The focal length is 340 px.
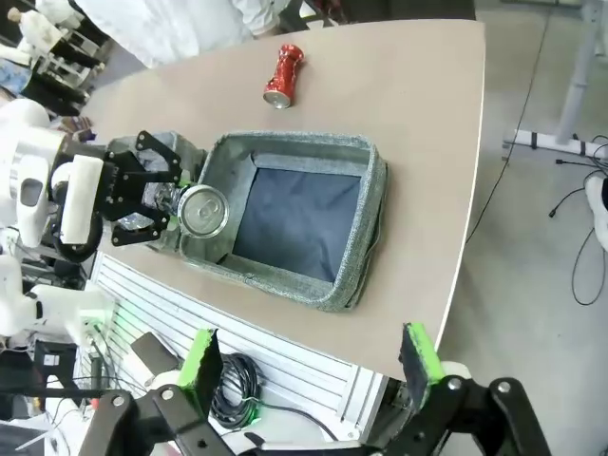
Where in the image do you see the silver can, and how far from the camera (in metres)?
(201, 211), 0.350 metres

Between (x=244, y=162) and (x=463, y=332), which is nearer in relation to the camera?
(x=244, y=162)

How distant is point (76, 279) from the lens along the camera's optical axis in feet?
7.316

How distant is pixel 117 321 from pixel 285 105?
32.38 inches

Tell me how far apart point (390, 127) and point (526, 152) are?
1016mm

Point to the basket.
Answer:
[366,228]

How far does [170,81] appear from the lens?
2.877 ft

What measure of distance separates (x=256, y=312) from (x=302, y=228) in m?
0.155

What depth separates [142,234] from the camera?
0.372 metres

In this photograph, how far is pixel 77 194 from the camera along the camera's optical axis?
0.256 metres

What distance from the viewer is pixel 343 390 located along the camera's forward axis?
576 millimetres

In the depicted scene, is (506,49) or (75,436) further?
(506,49)

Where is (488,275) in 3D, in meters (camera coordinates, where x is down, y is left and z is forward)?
(0.150, -0.681, 1.140)

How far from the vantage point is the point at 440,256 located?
42.4 cm

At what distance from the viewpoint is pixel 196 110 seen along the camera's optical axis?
30.07 inches

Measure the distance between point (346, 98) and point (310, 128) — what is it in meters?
0.083

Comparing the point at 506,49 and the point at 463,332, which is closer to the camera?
the point at 463,332

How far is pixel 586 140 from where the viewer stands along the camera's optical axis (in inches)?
40.06

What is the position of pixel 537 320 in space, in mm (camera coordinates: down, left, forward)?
(309, -834, 1007)
